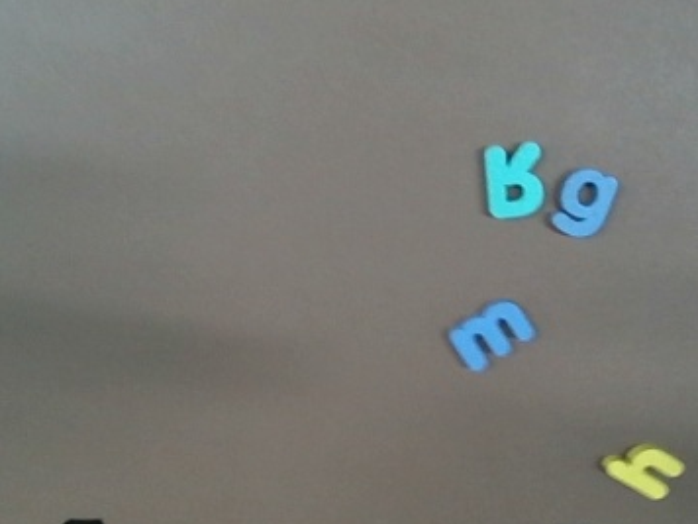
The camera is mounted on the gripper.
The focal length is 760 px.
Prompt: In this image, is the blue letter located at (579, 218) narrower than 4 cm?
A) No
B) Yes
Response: B

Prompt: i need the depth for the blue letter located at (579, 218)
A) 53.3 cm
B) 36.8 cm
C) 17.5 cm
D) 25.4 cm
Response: B

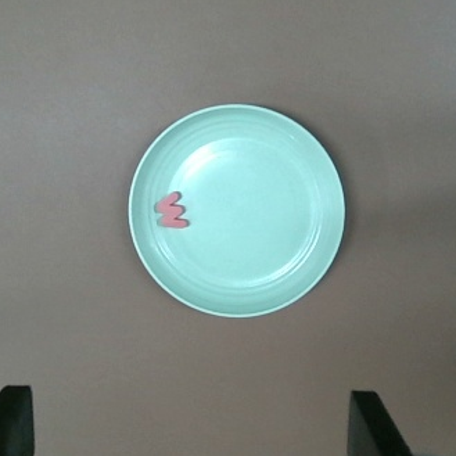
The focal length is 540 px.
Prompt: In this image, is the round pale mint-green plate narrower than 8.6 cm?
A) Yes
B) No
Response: B

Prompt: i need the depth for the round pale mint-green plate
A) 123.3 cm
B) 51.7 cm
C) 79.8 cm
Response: B

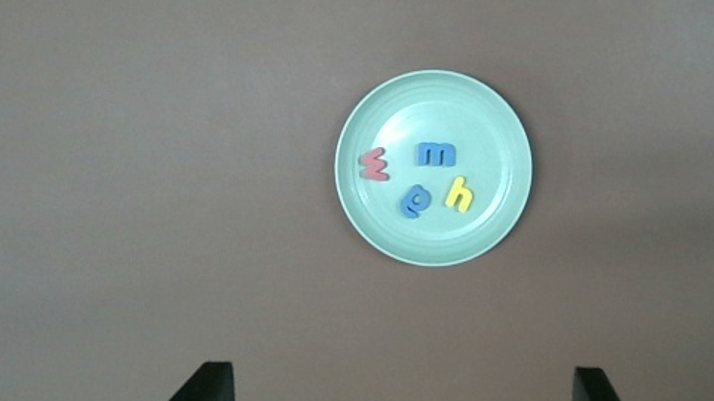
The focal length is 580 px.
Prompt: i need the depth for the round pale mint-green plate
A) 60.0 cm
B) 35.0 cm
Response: A

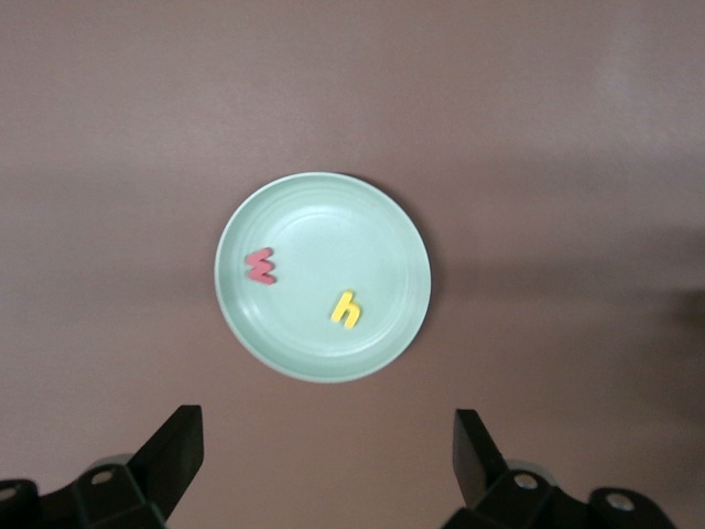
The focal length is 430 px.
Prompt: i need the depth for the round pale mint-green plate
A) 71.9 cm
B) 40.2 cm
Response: B

